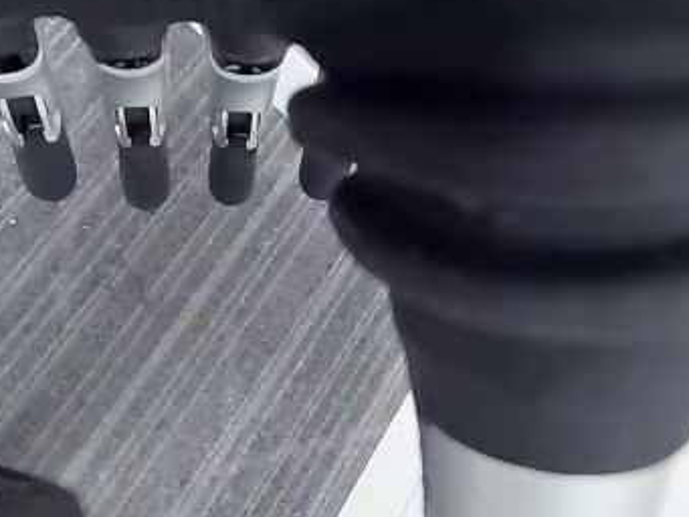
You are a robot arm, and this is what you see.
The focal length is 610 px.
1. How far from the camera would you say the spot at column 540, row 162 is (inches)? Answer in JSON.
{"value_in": 2.2}
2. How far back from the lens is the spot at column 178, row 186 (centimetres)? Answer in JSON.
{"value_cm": 52.3}
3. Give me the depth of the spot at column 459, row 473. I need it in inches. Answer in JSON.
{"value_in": 2.9}
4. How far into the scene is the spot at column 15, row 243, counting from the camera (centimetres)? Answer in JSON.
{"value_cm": 47.2}
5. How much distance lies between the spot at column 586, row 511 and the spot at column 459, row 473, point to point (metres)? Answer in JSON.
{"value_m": 0.013}
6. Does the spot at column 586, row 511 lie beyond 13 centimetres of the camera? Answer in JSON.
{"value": false}
